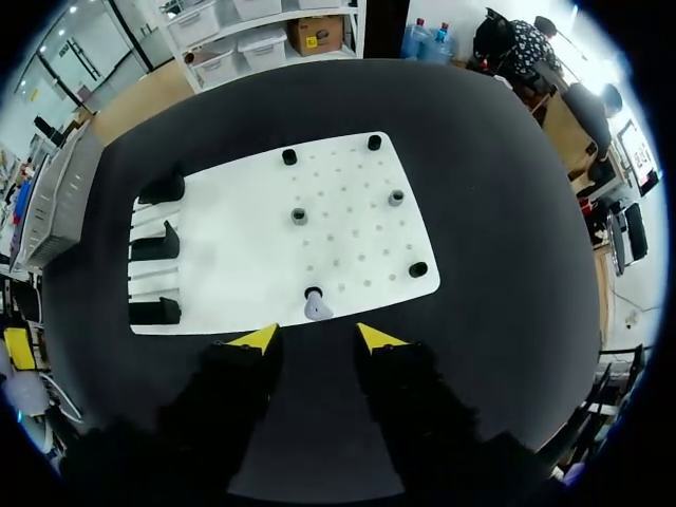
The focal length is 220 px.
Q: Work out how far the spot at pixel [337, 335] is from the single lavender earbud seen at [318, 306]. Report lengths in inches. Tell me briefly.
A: roughly 1.8 in
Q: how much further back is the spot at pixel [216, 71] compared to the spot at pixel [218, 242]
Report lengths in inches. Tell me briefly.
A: The spot at pixel [216, 71] is 31.8 in farther back.
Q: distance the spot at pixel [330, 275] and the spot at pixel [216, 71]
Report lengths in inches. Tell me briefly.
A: 62.6 in
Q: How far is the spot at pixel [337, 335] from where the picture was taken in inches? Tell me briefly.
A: The spot at pixel [337, 335] sits about 6.3 in away.
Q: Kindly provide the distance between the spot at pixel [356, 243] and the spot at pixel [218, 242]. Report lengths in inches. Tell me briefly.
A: It's about 4.5 in.
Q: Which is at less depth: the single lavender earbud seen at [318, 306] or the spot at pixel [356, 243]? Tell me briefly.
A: The single lavender earbud seen at [318, 306] is closest.
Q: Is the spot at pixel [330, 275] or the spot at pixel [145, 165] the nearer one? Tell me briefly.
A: Pretty sure it's the spot at pixel [330, 275].
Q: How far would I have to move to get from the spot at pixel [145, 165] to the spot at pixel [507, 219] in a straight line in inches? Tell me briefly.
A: 17.7 in
